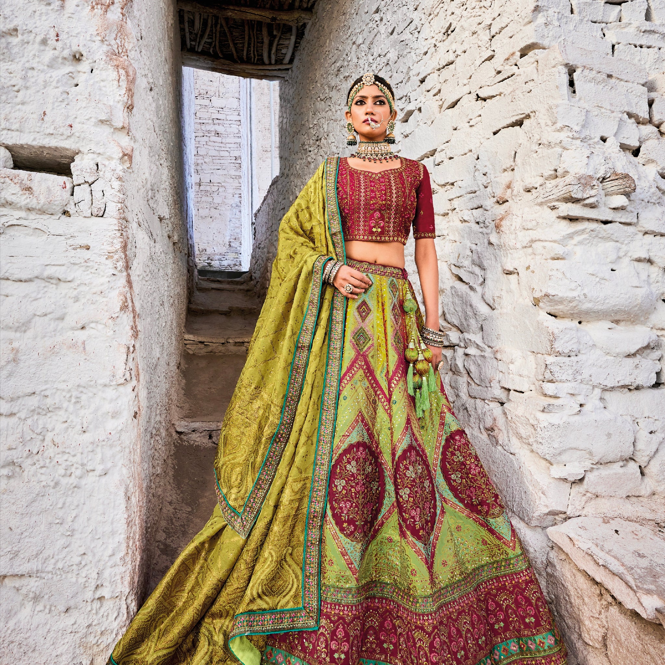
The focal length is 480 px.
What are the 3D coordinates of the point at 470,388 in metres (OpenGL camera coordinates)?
(0.58, -0.23, -1.98)

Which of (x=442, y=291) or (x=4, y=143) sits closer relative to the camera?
(x=4, y=143)

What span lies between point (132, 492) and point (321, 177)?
1206 mm

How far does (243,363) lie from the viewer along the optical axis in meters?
3.46

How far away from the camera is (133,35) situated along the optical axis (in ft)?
5.25

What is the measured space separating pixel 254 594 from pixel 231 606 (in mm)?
138

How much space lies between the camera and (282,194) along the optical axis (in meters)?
5.24

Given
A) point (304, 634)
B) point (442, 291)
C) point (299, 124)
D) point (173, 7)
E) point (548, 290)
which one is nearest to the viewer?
point (304, 634)

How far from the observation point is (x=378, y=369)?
1558 millimetres

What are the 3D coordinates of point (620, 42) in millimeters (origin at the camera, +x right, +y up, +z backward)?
(1017, 1027, -1688)

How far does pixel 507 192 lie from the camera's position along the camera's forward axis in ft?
5.86

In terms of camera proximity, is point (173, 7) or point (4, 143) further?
point (173, 7)

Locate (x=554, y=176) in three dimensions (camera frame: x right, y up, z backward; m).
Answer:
(0.74, 0.52, -1.59)

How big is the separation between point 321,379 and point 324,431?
0.57 feet

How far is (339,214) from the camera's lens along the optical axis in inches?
63.7

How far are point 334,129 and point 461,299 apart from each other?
2076 mm

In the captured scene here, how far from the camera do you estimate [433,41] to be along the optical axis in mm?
2268

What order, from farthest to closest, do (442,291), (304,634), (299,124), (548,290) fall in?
(299,124)
(442,291)
(548,290)
(304,634)

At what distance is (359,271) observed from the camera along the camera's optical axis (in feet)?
5.23

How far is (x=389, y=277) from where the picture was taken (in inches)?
64.7

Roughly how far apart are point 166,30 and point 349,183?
6.01 feet

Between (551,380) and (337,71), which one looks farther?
(337,71)

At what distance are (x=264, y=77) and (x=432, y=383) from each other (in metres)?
4.90
